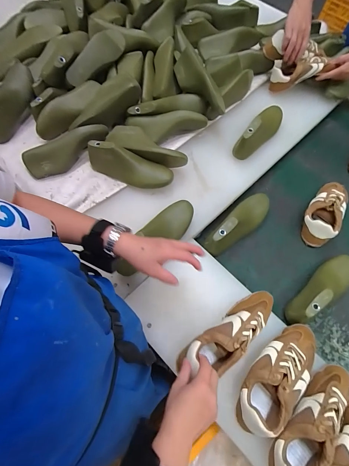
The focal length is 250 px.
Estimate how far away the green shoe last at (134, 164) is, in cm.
65.8
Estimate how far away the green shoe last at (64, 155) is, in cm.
68.7
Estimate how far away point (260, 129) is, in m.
0.710
